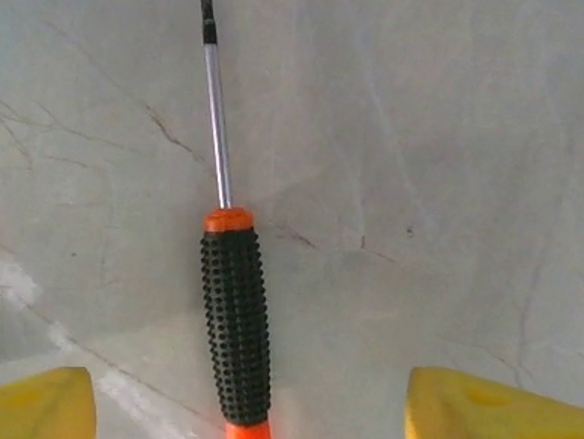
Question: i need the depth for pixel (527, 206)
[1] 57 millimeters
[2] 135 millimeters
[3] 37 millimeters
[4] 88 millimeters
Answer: 2

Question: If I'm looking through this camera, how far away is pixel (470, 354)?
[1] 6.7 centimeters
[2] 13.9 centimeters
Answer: 2

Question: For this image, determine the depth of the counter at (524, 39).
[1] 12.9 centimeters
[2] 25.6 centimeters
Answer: 1

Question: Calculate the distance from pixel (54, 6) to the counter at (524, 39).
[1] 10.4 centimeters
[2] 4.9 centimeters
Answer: 1

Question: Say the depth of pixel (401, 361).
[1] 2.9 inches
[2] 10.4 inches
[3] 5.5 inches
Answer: 3

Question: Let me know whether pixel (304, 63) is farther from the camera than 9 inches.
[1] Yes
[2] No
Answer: 2

